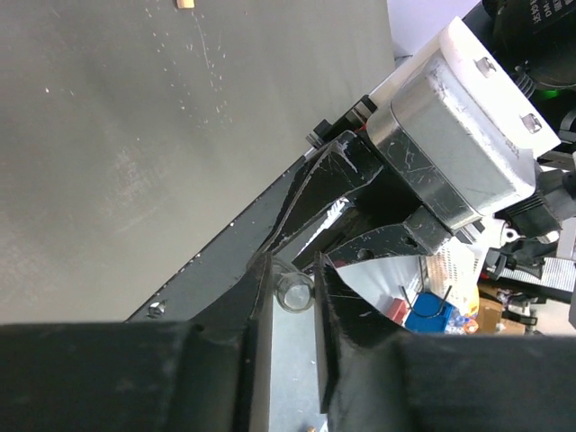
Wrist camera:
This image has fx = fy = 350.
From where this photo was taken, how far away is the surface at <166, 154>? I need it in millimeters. 326 mm
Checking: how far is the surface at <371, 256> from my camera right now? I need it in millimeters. 180 mm
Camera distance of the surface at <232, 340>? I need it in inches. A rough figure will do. 2 in
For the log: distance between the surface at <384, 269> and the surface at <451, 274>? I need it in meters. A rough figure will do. 0.27 m
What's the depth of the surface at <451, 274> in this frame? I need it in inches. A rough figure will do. 36 in
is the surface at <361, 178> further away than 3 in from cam yes
